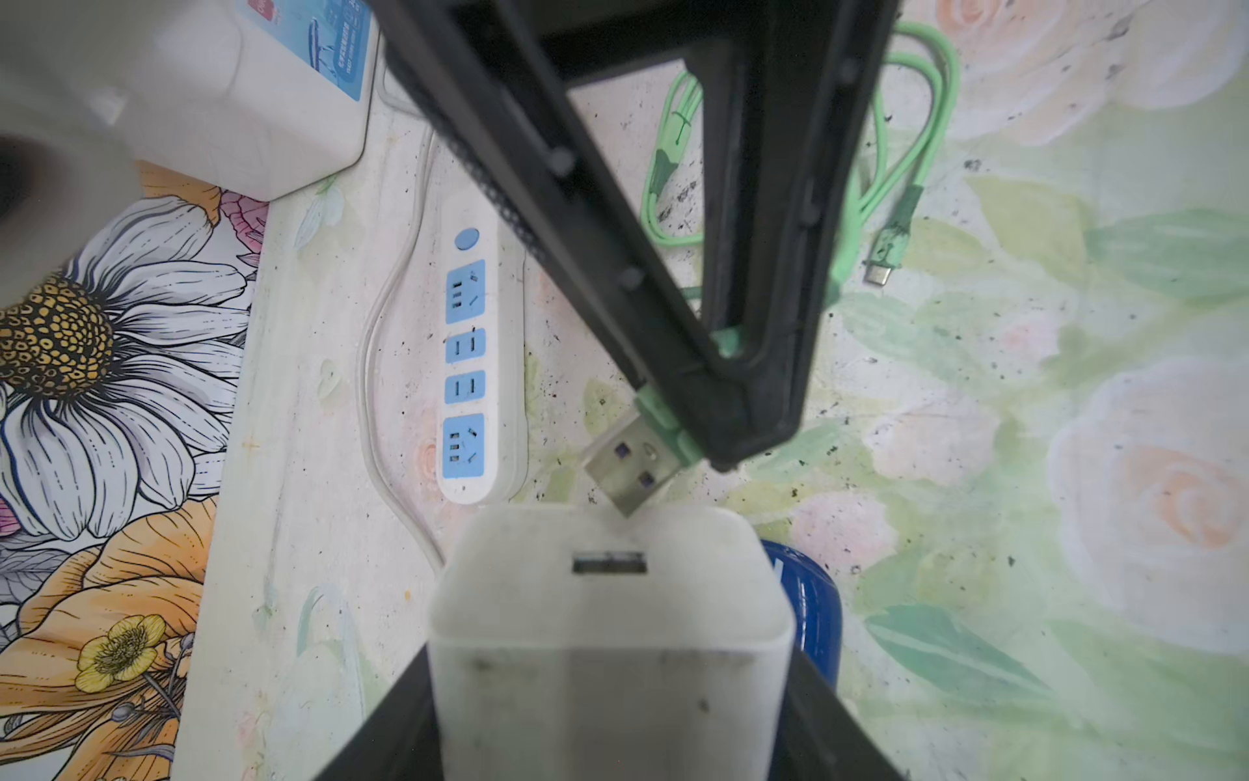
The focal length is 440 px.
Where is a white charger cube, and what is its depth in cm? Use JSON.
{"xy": [613, 630], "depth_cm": 6.6}
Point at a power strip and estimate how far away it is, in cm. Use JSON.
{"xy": [483, 429], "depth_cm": 26.1}
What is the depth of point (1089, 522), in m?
0.154
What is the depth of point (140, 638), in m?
0.439
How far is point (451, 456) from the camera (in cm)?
27.0
